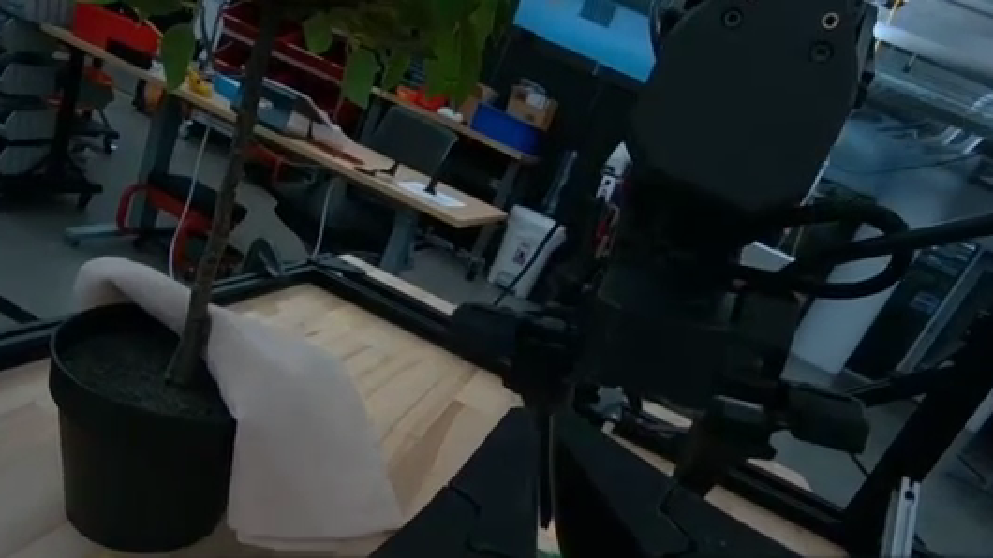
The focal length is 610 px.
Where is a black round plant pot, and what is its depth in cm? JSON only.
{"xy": [139, 446], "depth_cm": 29.4}
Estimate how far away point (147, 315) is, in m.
0.36
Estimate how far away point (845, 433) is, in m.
0.26
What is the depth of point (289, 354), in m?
0.37
